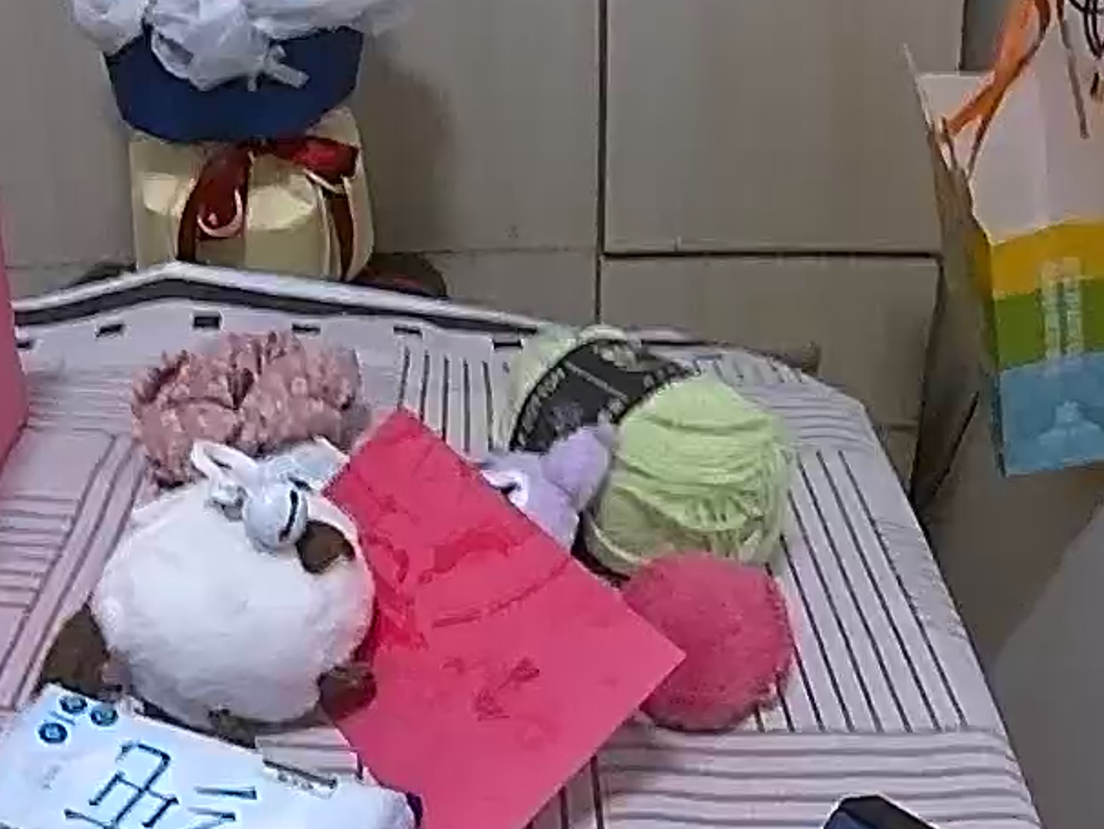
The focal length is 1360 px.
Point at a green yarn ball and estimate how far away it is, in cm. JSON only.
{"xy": [702, 458], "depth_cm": 46.1}
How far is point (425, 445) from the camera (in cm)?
48.0
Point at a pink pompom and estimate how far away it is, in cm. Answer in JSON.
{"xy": [713, 607], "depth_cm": 42.0}
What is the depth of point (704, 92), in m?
1.205
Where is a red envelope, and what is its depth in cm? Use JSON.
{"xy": [509, 656], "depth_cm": 39.8}
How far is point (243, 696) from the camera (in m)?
0.409
